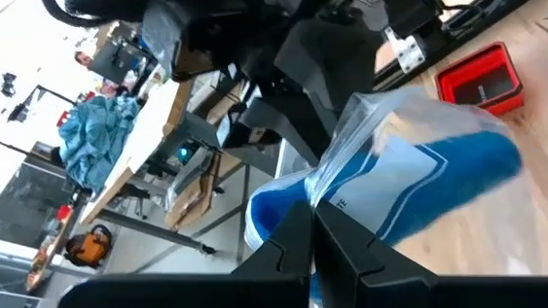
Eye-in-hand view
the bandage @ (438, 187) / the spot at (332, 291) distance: 0.07 m
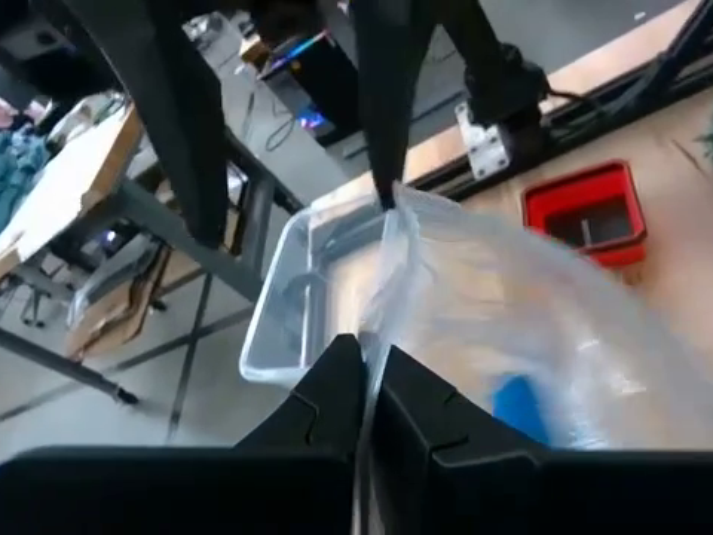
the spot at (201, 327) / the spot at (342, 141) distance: 1.33 m
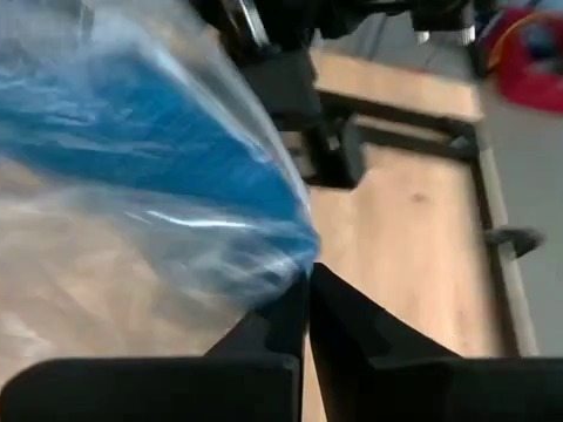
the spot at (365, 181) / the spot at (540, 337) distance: 1.35 m
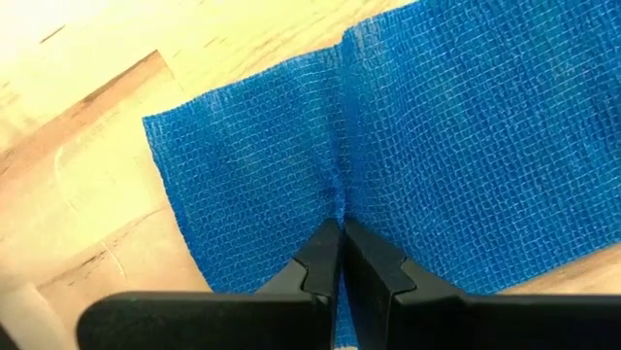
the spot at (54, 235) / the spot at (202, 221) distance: 0.06 m
